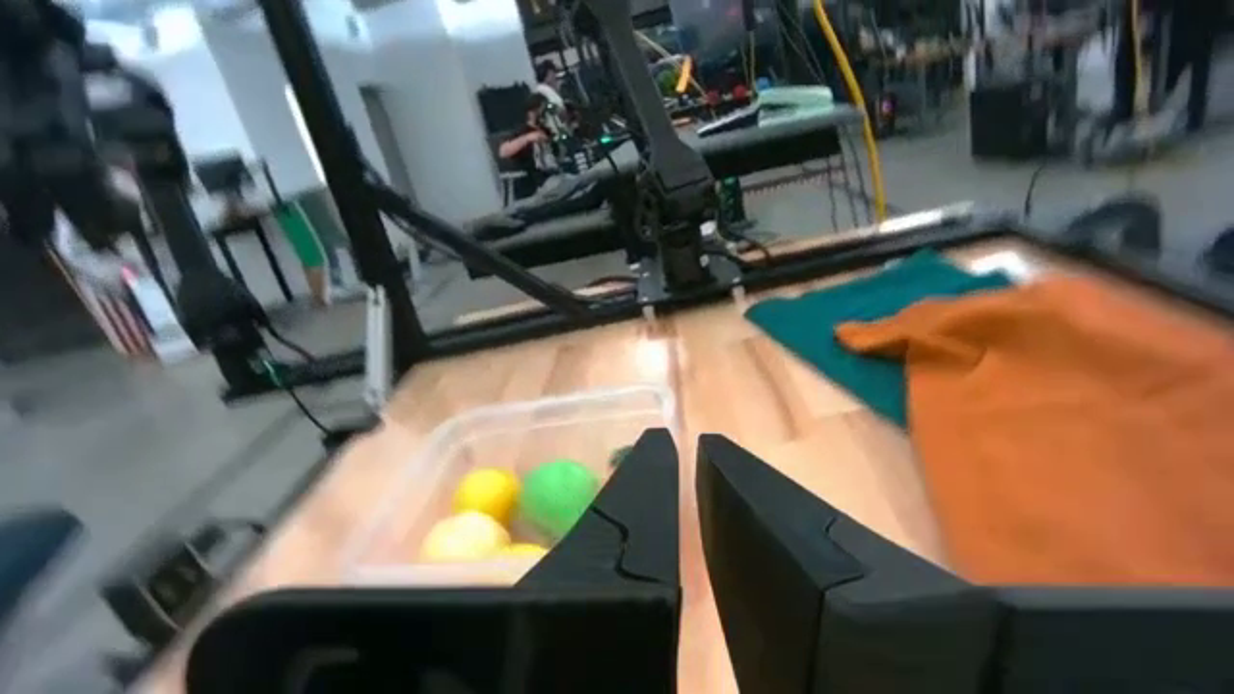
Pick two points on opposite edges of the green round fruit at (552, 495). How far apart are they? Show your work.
Physical span: about 4.4 cm
Endpoints: (532, 524), (578, 462)
Apparent span = sqrt((578 - 532)^2 + (524 - 462)^2) = 77 px
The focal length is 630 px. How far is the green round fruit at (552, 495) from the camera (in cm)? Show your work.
Distance = focal length * physical span / apparent span = 630 * 4.4 / 77 = 36.0 cm
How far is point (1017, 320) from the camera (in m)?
0.463
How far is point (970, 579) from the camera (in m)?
0.293
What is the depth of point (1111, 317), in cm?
46.1
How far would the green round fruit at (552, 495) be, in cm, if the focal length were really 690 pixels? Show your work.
Distance = focal length * physical span / apparent span = 690 * 4.4 / 77 = 39.4 cm
